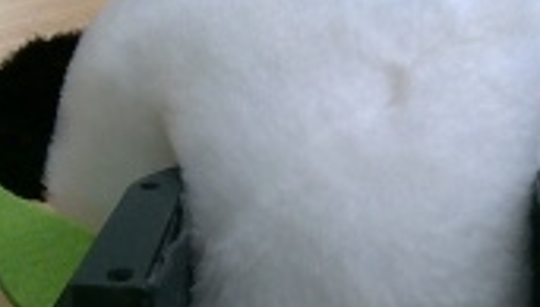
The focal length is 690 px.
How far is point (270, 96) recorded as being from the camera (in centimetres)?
10.3

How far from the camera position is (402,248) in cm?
9.4

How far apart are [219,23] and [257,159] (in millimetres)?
30

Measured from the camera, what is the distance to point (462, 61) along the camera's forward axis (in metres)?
0.107

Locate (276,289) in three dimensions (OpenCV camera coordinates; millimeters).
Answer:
(1, 18, 90)

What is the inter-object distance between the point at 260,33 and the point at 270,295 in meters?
0.044

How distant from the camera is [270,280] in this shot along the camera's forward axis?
9.0cm

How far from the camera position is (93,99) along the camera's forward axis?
4.66 inches

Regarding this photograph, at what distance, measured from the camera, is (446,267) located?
8.5cm

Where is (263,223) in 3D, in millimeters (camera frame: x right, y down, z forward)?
(-1, 9, 92)

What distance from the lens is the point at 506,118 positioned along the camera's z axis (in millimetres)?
92

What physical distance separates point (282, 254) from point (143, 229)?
1.8cm

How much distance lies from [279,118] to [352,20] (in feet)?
0.074

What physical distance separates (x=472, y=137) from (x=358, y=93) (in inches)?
0.83

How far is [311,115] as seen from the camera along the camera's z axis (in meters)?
0.106

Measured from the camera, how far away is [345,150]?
102mm

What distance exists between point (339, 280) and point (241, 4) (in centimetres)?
4.9

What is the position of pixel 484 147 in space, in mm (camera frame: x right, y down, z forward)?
(28, -1, 90)
